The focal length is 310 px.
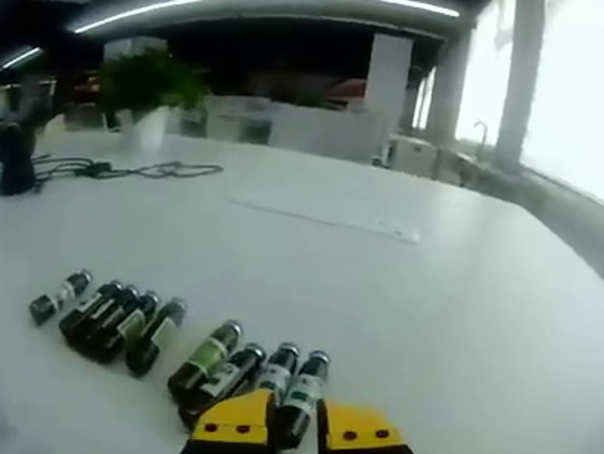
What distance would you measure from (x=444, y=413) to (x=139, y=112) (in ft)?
3.045

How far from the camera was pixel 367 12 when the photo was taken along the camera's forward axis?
3820mm

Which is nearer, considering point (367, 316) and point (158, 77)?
point (367, 316)

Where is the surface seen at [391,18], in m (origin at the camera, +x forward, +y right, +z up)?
(3.867, 1.346, 3.234)

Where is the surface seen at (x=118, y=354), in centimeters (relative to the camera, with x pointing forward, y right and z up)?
(17.2, -12.6, -8.5)

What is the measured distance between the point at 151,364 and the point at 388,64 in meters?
5.451

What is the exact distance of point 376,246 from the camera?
401mm

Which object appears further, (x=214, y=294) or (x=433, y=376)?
(x=214, y=294)

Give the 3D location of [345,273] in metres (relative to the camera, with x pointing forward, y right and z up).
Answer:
(0.326, 0.046, -0.049)

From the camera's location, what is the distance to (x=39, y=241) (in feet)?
0.932

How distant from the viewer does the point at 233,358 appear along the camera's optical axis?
0.572 feet

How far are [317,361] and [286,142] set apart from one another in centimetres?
131.0

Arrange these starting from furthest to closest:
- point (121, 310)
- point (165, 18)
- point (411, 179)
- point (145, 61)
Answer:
point (165, 18)
point (411, 179)
point (145, 61)
point (121, 310)

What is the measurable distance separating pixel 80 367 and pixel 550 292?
54.4 cm

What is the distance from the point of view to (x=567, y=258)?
49.7cm

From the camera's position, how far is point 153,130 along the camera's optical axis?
0.835 metres

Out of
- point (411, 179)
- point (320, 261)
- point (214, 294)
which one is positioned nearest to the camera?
point (214, 294)

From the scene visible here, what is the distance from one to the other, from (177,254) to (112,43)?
6222 millimetres

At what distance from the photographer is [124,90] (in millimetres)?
689

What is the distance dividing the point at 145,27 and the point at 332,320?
611.6 centimetres

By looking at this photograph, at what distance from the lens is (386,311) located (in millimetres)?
268

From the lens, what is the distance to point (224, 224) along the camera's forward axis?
1.316 ft

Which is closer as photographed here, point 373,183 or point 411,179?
point 373,183
